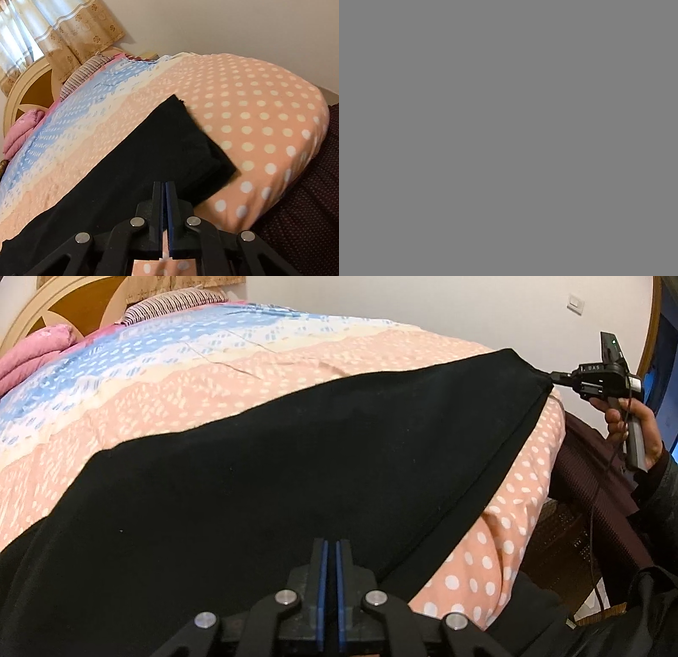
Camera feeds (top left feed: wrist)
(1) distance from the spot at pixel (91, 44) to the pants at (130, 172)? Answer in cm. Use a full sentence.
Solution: A string stretched from the spot at pixel (91, 44) to the pants at (130, 172) would measure 189 centimetres.
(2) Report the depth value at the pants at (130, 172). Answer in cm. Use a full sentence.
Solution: As far as I can tell, the pants at (130, 172) are 19 centimetres from the camera.
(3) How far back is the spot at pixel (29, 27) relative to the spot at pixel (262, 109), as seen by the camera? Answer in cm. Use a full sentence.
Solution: Depth-wise, the spot at pixel (29, 27) exceeds the spot at pixel (262, 109) by 95 centimetres.
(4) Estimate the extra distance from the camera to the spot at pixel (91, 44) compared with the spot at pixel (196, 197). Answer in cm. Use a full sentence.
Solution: The distance from the camera to the spot at pixel (91, 44) exceeds that to the spot at pixel (196, 197) by 141 centimetres.
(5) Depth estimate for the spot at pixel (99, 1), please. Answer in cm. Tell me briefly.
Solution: The spot at pixel (99, 1) sits 138 centimetres from the camera.
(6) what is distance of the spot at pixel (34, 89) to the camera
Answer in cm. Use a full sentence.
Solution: In this image, the depth of the spot at pixel (34, 89) is roughly 147 centimetres.
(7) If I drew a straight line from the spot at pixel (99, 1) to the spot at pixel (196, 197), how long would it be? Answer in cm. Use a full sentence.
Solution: The spot at pixel (196, 197) lies at a distance from the spot at pixel (99, 1) of about 212 centimetres.
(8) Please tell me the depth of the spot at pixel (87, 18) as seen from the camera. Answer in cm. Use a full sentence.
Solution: Looking through the camera, the spot at pixel (87, 18) is about 140 centimetres away.
